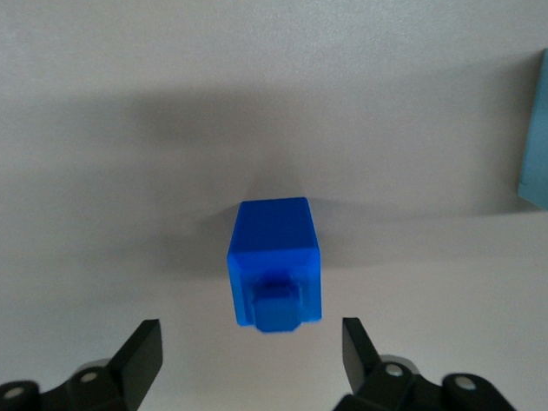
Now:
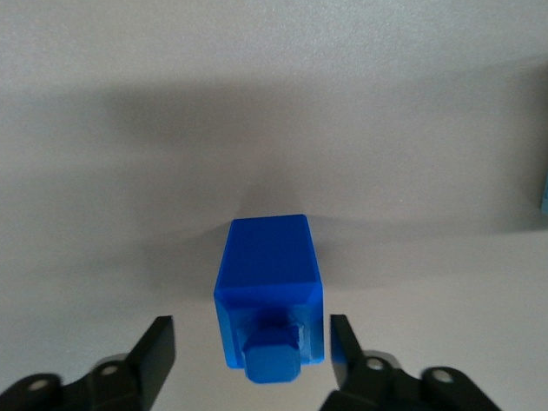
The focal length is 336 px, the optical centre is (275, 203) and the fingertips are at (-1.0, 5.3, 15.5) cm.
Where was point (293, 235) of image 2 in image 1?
[296, 212]
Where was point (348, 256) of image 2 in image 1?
[345, 235]
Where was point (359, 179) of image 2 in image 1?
[354, 165]
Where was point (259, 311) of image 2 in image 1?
[265, 272]
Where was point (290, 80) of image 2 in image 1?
[293, 77]
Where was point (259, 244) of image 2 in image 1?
[265, 220]
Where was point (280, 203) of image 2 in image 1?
[283, 187]
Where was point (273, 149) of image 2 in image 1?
[277, 138]
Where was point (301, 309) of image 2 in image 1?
[301, 271]
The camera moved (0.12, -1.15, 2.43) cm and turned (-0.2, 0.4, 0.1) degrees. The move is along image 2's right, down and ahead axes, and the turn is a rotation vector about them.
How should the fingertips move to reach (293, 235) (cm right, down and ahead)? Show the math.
Same point in image 1: (296, 212)
Lens distortion: small
With the camera's turn undone = (296, 212) rotated by (0.2, -0.4, -0.1) degrees = (294, 211)
Shift in y = 211 - 235 = -24 px
Pixels from centre = 211 - 203 = 8 px
Depth = (focal length * move down - pixels from centre * move ahead) / shift = (336 * (-1.15) - 8 * 2.43) / (-24) = (-386.4 - 19.44) / (-24) = -405.84 / (-24) = 16.9 cm
Right of the camera = (x - centre x) * depth / focal length = (293 - 275) * 16.9 / 336 = 0.9 cm
Down from the camera = (y - centre y) * depth / focal length = (235 - 203) * 16.9 / 336 = 1.6 cm
Offset = (right, down, depth) - fingertips = (0.9, 1.6, 16.9) - (-1.0, 5.3, 15.5) = (1.9, -3.7, 1.4) cm
Is that point where the fingertips would close? no
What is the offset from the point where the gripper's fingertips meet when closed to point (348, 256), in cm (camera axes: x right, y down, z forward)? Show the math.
Same point in image 1: (345, 235)
Lens distortion: small
With the camera's turn undone = (345, 235) rotated by (0.2, -0.4, -0.1) degrees = (343, 234)
Shift in y = 234 - 256 = -22 px
Pixels from centre = 234 - 203 = 31 px
Depth = (focal length * move down - pixels from centre * move ahead) / shift = (336 * (-1.15) - 31 * 2.43) / (-22) = (-386.4 - 75.33) / (-22) = -461.73 / (-22) = 21.0 cm
Right of the camera = (x - centre x) * depth / focal length = (348 - 275) * 21.0 / 336 = 4.6 cm
Down from the camera = (y - centre y) * depth / focal length = (256 - 203) * 21.0 / 336 = 3.3 cm
Offset = (right, down, depth) - fingertips = (4.6, 3.3, 21.0) - (-1.0, 5.3, 15.5) = (5.6, -2.0, 5.5) cm
Is that point where the fingertips would close? no
